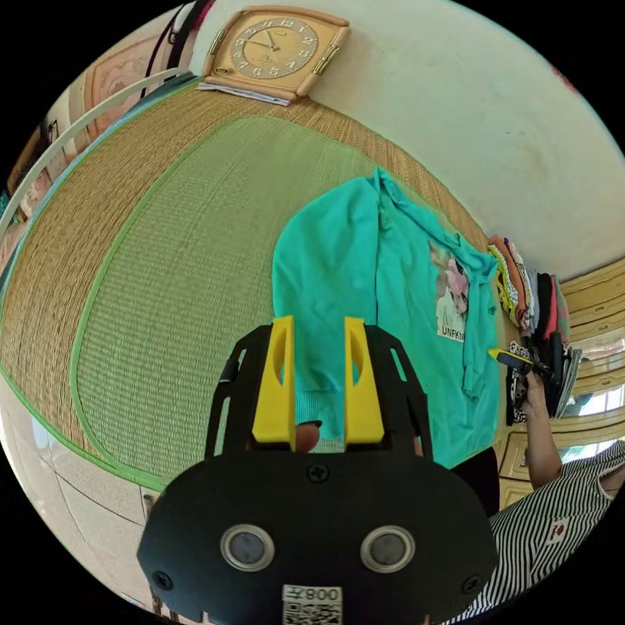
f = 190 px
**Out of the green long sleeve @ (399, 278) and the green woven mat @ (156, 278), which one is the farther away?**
The green long sleeve

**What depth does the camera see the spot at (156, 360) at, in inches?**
7.1 in

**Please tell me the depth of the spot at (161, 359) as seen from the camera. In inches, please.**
7.2 in

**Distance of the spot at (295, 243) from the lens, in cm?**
27.4 cm

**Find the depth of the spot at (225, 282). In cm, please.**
23.6 cm

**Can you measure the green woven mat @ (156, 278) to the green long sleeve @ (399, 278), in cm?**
37.4 cm

